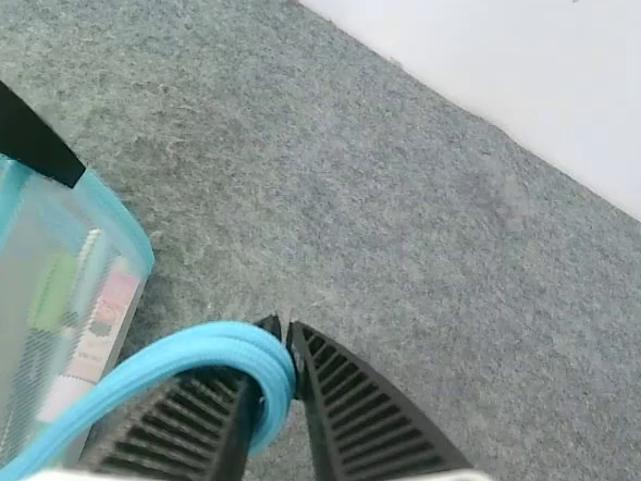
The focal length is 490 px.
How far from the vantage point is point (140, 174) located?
335 mm

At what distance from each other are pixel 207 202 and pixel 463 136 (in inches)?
10.30

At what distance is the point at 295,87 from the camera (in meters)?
0.42

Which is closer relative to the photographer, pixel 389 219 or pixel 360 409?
pixel 360 409

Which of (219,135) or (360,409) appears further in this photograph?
(219,135)

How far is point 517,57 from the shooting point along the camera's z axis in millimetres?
444

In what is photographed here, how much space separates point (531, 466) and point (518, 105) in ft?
1.05

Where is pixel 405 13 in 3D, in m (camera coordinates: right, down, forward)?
(0.077, -0.206, 0.449)

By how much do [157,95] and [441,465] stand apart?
352mm

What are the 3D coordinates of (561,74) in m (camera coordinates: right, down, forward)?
(0.215, -0.149, 0.442)

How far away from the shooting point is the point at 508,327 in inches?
15.18

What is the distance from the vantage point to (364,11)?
460 millimetres

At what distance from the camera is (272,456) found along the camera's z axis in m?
0.28

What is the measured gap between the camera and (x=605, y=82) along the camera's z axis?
1.422 ft

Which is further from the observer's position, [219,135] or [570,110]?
[570,110]

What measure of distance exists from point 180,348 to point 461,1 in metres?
0.42

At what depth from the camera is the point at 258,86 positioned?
410 mm

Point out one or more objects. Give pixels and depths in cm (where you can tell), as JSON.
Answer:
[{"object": "white wall", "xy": [531, 62], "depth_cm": 44.3}, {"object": "blue cord", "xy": [184, 361]}]
